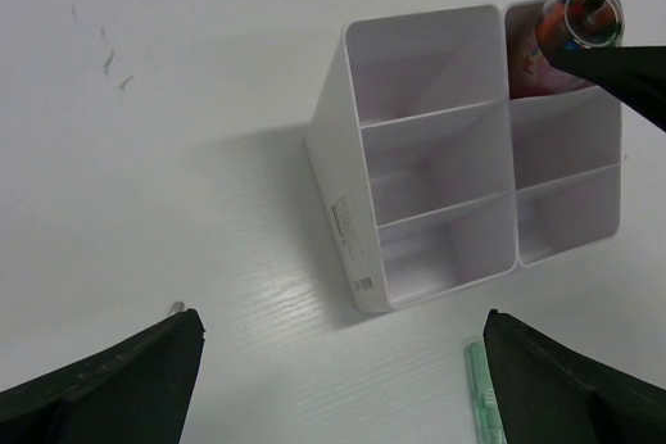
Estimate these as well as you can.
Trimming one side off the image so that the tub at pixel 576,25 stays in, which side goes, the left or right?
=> Left
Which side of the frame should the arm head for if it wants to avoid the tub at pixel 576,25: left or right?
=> Left
